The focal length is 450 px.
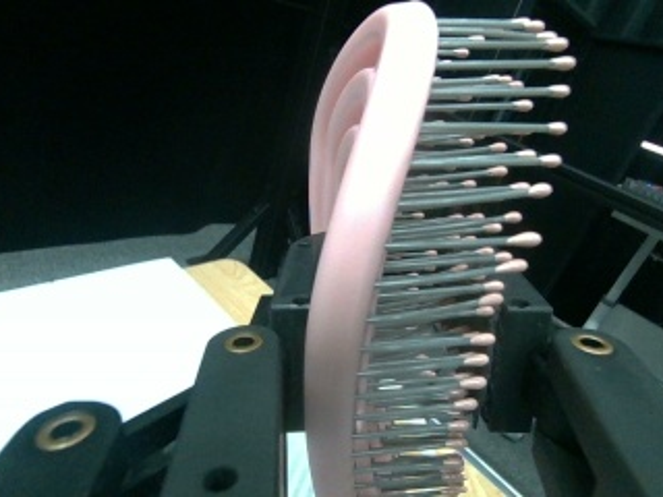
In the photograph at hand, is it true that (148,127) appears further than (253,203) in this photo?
No

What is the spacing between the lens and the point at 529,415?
0.08 metres

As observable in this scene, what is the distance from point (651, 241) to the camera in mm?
1318

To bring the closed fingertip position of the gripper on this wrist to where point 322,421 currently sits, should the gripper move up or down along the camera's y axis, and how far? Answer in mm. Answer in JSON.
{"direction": "down", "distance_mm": 20}

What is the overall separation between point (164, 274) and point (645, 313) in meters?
1.52

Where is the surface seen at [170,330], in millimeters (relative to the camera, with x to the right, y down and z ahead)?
(-152, 78, 431)

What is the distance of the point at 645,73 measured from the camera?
4.219ft

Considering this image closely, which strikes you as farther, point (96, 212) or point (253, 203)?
point (253, 203)

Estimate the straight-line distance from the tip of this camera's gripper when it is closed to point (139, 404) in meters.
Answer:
0.31

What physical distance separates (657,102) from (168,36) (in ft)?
4.30

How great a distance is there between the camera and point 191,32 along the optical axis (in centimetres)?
110.6

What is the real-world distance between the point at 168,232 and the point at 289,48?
0.67 metres

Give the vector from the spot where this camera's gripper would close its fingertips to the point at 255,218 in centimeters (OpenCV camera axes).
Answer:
(-25.3, -10.3, 134.0)

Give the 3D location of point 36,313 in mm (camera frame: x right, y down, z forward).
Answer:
(-259, 57, 401)

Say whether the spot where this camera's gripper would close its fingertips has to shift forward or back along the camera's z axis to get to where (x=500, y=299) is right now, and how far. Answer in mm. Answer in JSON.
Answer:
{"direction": "back", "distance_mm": 32}

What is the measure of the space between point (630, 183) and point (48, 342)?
1439mm

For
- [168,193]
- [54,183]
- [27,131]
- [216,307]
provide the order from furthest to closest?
1. [168,193]
2. [54,183]
3. [27,131]
4. [216,307]

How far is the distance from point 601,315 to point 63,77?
1.66 metres

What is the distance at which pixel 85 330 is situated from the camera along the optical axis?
0.40 meters

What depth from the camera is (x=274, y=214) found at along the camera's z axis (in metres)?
1.47

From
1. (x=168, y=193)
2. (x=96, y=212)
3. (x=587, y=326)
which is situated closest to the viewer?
(x=96, y=212)

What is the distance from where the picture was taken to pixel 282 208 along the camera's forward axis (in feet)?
4.79

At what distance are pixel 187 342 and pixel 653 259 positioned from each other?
1.47 m

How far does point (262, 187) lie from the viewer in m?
1.55

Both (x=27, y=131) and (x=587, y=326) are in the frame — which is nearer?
(x=27, y=131)

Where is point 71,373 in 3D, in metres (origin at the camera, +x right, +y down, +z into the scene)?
(-0.205, 0.099, 0.360)

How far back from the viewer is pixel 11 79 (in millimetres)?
932
